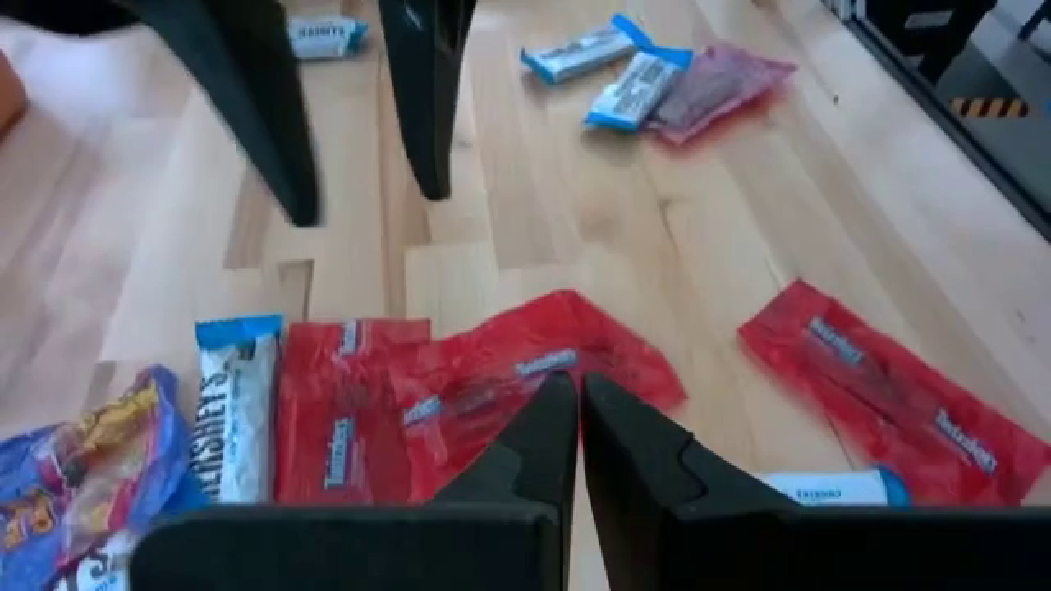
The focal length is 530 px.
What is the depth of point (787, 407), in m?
0.21
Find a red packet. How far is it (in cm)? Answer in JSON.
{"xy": [969, 460], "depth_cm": 19.5}
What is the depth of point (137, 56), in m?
0.36
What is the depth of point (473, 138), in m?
0.31
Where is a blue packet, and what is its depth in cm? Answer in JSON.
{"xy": [238, 342], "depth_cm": 21.8}
